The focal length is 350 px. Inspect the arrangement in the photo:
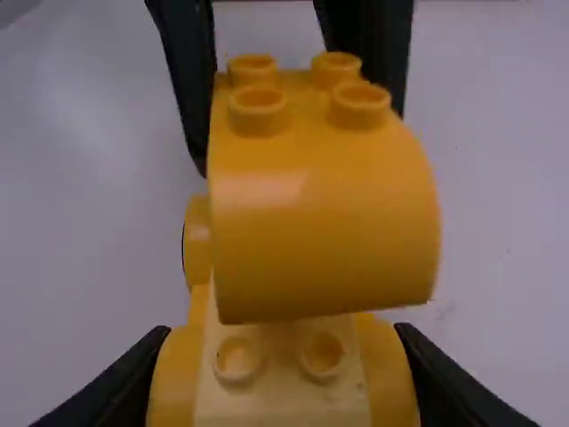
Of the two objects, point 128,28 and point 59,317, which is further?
point 128,28

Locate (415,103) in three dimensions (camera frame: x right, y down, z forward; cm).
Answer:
(7.8, -6.8, 20.9)

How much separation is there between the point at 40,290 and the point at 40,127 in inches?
4.50

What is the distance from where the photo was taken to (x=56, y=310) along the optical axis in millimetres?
119

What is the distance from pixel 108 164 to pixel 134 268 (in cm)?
6.9

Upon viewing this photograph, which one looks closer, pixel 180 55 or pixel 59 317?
pixel 180 55

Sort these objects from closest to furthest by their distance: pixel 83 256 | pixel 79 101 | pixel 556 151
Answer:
1. pixel 83 256
2. pixel 556 151
3. pixel 79 101

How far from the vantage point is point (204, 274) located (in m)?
0.093

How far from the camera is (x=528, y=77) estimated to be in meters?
0.231

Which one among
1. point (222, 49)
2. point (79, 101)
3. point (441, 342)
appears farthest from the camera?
point (222, 49)

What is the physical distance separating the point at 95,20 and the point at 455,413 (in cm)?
37.5

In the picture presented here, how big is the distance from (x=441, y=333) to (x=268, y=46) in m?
0.234

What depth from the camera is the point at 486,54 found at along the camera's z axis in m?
0.255

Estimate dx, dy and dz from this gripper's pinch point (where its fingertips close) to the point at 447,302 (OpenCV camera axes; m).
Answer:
(0.056, -0.005, 0.026)

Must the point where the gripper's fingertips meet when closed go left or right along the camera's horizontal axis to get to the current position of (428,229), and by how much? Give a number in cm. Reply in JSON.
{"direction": "right", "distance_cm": 1.9}

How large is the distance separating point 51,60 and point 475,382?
12.26 inches

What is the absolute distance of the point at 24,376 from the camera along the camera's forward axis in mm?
105

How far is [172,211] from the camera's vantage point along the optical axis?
150 mm

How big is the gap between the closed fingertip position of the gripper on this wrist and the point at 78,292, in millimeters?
81

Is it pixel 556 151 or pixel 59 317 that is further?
pixel 556 151

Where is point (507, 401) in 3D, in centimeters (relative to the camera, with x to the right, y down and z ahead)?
(6.4, 5.3, 9.9)

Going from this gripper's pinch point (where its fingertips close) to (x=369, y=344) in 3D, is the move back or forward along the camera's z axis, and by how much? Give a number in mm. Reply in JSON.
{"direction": "back", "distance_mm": 18}

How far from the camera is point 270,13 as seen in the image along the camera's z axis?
1.025ft

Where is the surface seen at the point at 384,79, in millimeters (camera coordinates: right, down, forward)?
(20, -28, 71)

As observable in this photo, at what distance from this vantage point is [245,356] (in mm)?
66

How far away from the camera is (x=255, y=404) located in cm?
6.1

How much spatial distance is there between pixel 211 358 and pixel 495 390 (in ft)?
0.284
